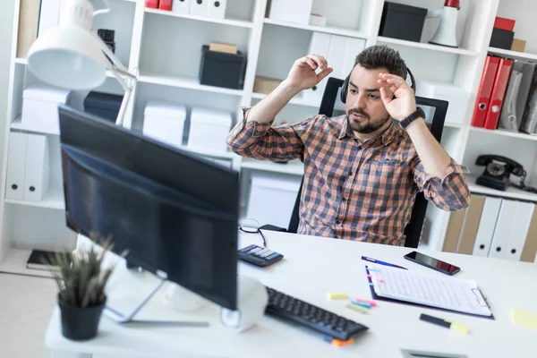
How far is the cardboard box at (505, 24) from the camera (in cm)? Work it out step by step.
Edges: (494, 21), (514, 25)
Real size ≈ 9.6 cm
Size in the image = √((514 - 494)² + (25 - 21)²) = 20 px
Focal length ≈ 680 px
Depth = focal length × real size / size in the image = 680 × 9.6 / 20 = 326.4 cm
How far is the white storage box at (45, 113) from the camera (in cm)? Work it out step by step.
Edges: (22, 93), (67, 101)
Real size ≈ 20.6 cm
Size in the image = √((67 - 22)² + (101 - 93)²) = 46 px
Depth = focal length × real size / size in the image = 680 × 20.6 / 46 = 304.5 cm
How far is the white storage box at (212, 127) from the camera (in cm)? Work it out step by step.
Edges: (190, 119), (232, 125)
Real size ≈ 19.4 cm
Size in the image = √((232 - 190)² + (125 - 119)²) = 42 px
Depth = focal length × real size / size in the image = 680 × 19.4 / 42 = 314.1 cm
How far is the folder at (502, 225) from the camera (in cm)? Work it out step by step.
Edges: (510, 200), (496, 257)
Real size ≈ 28.7 cm
Size in the image = √((510 - 496)² + (257 - 200)²) = 59 px
Depth = focal length × real size / size in the image = 680 × 28.7 / 59 = 330.8 cm
